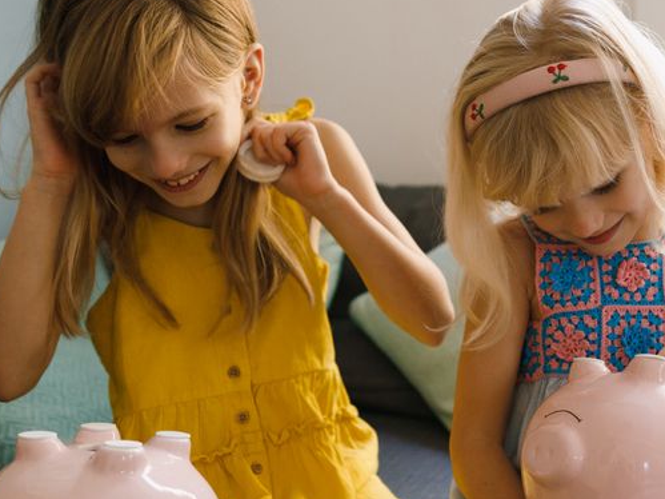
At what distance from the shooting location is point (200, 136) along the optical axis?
1.21 m

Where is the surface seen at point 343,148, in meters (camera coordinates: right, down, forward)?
(0.01, -0.12, 1.40)

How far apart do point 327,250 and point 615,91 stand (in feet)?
3.58

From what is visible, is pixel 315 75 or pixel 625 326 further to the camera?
pixel 315 75

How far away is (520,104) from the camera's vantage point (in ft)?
3.73

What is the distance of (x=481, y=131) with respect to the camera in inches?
46.1

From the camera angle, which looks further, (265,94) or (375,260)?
(265,94)

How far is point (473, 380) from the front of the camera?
48.3 inches

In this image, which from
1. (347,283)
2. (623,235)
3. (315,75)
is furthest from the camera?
(315,75)

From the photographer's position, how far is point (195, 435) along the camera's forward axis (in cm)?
128

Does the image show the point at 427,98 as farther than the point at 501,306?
Yes

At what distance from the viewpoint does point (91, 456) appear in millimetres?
984

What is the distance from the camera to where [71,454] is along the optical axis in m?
1.01

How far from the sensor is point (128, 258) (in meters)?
1.33

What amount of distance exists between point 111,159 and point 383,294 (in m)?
0.32

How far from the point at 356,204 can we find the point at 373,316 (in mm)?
781

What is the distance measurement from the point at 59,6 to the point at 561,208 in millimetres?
547

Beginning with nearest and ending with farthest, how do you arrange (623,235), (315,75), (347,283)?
1. (623,235)
2. (347,283)
3. (315,75)

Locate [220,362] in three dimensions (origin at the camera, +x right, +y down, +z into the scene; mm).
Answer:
(-122, 124, 1308)

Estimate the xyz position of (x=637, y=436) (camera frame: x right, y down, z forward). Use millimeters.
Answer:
(242, 148, 918)

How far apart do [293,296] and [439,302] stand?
0.17 m

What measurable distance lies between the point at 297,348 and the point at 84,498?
423mm

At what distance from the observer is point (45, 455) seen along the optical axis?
1000 millimetres
